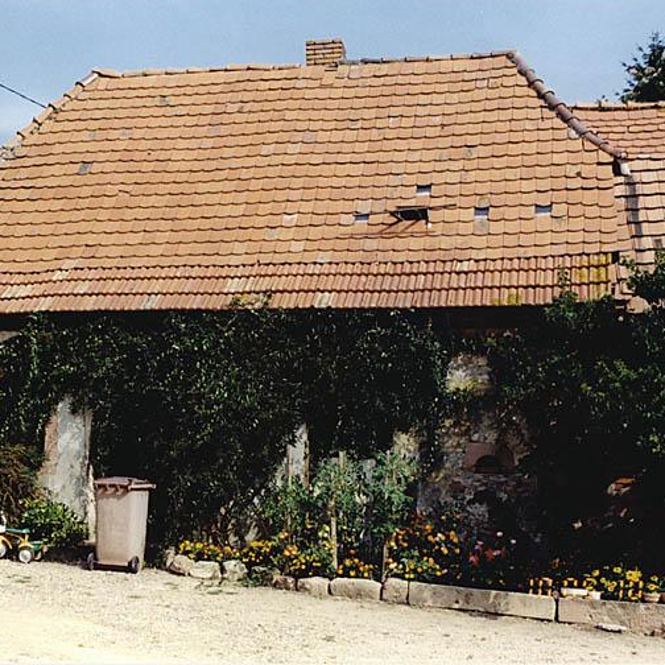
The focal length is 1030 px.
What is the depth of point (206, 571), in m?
10.586
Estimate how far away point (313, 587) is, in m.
10.000
